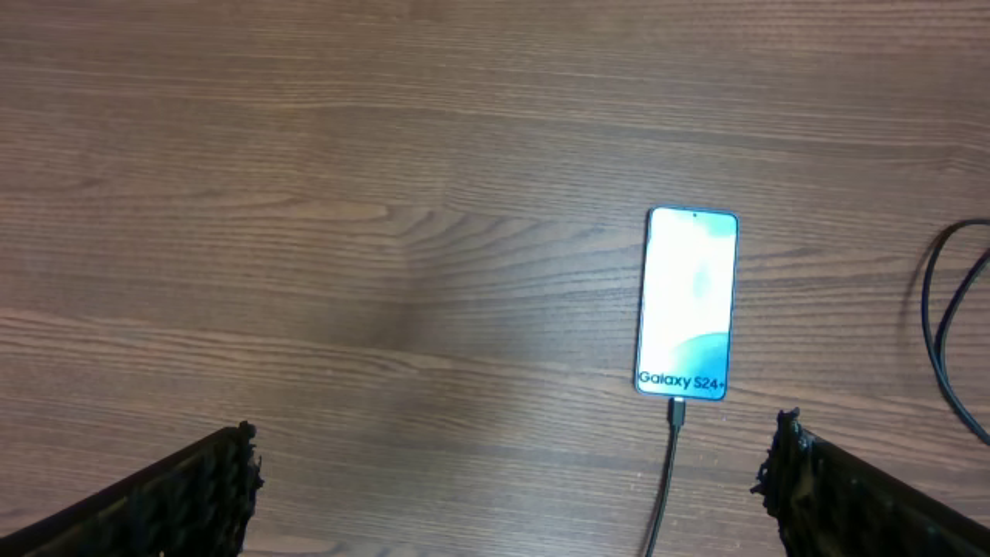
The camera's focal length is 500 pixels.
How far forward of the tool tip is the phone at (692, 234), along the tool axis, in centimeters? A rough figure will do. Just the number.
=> 33
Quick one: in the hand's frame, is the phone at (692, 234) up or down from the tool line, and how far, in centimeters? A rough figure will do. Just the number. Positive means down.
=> 8
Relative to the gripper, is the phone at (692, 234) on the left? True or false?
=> False.
